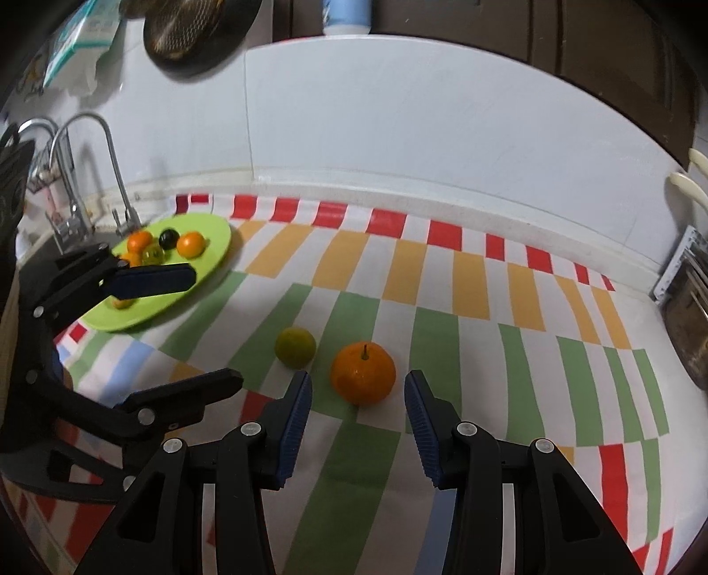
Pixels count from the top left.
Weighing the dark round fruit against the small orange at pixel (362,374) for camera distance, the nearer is the small orange.
